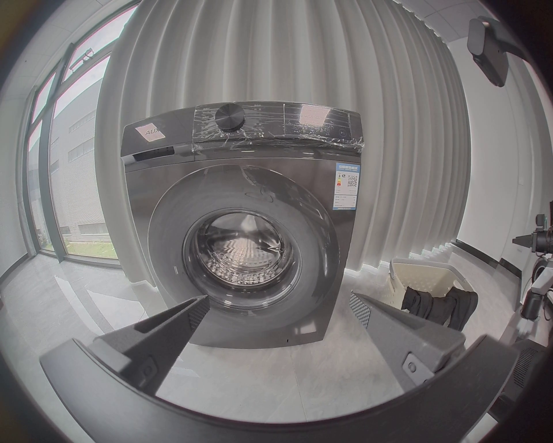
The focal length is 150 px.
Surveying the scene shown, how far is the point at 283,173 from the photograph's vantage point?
305 mm

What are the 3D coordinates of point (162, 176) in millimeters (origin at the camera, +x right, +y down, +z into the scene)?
(-256, -102, 280)

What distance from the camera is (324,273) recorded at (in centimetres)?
35.2

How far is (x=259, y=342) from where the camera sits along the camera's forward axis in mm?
493

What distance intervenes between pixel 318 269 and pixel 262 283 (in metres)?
0.21

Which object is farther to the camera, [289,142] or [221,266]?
[221,266]

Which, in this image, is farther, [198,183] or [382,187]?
[382,187]

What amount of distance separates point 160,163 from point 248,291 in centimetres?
43.7

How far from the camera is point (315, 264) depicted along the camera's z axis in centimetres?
34.9

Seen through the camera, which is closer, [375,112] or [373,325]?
[373,325]

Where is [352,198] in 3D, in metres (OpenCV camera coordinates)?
(0.184, -0.056, 0.338)

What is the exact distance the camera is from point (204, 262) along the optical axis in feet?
1.43

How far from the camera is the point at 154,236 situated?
0.29m

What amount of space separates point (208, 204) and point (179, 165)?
11.2cm

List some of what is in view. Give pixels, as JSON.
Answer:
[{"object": "window", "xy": [69, 173]}]

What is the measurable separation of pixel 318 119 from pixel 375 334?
35.2 cm

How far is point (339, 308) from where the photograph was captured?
72.1cm

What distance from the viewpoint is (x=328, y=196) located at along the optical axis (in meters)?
0.33
